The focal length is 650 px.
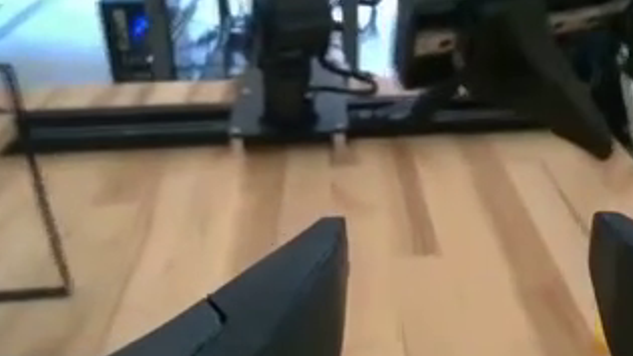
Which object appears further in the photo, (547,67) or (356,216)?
(356,216)

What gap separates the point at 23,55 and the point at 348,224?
10.796 ft

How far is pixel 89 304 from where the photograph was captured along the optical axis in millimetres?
510

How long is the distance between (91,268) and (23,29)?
12.091 feet

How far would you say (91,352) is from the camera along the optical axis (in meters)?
0.466

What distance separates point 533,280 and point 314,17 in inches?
13.07

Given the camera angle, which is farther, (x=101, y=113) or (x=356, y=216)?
(x=101, y=113)

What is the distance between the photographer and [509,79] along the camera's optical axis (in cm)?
29.9

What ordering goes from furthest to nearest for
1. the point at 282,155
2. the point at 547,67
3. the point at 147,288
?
the point at 282,155, the point at 147,288, the point at 547,67

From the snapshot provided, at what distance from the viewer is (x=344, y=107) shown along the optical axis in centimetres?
74.2

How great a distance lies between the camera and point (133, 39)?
2654 mm

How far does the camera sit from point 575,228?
0.554 m

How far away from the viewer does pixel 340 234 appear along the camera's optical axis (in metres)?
0.101

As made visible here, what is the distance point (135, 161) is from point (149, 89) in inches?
7.09

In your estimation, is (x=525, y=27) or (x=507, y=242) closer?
(x=525, y=27)

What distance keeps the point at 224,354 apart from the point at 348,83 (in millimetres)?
740

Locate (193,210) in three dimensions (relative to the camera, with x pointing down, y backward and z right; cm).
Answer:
(2.8, -61.6, -10.8)

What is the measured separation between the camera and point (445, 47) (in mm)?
304

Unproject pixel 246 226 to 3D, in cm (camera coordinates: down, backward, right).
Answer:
(4.1, -58.8, -5.9)

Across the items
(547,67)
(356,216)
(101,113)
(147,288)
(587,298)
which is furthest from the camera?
(101,113)

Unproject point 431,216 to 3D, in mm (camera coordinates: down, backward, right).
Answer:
(34, -584, 104)

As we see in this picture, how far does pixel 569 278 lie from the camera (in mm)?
498

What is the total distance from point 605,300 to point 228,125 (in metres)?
0.661
